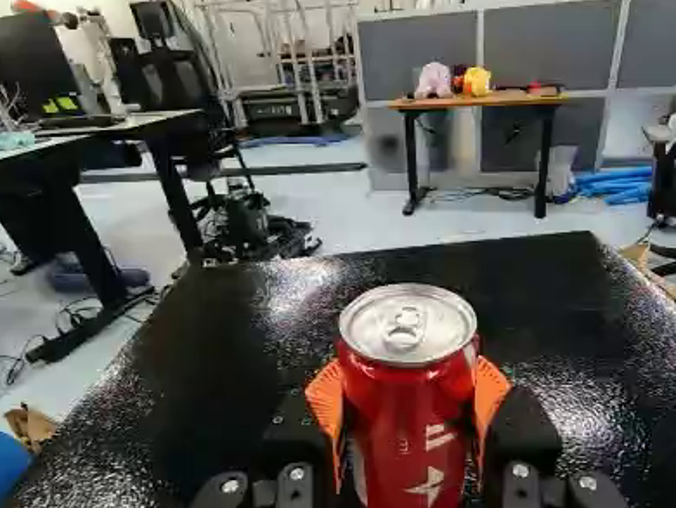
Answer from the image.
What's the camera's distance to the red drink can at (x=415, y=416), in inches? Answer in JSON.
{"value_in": 6.1}
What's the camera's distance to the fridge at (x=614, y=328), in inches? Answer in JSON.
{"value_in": 11.4}
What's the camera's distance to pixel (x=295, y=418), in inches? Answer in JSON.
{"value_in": 5.8}
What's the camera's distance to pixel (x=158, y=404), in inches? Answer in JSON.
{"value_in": 12.1}
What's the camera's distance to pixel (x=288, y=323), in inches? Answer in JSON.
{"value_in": 14.8}
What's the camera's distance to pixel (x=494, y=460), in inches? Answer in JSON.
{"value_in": 4.7}
